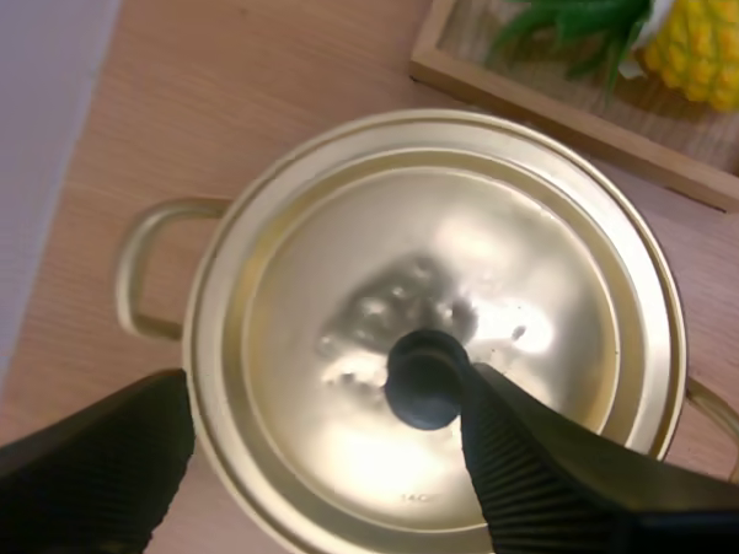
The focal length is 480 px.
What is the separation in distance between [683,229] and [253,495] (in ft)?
0.710

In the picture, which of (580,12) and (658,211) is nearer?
(580,12)

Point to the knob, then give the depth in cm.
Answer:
[422,380], 13.6 cm

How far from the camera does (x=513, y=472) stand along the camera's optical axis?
0.277 ft

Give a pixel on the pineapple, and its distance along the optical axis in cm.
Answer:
[716, 43], 15.5 cm

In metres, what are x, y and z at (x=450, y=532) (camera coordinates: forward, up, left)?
(0.175, -0.093, -0.030)

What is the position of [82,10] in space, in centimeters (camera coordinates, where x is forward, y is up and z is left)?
(22.6, 12.6, 13.5)

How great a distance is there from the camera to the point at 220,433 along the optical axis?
17.1cm

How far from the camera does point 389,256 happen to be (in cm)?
16.3

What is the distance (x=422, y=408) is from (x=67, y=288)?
0.214 metres

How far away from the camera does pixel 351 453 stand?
17.2 centimetres

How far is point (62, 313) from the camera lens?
25.7 cm

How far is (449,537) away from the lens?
17.5cm

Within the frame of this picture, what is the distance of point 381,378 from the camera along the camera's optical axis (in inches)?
6.50

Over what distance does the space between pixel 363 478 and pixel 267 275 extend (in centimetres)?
8.0

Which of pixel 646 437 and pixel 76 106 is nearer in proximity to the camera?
pixel 646 437

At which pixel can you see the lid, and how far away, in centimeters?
[521, 264], 15.9 centimeters

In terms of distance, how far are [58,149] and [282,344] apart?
0.167 metres

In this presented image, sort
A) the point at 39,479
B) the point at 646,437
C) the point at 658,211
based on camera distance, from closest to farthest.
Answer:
1. the point at 39,479
2. the point at 646,437
3. the point at 658,211

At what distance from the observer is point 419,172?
16.0cm
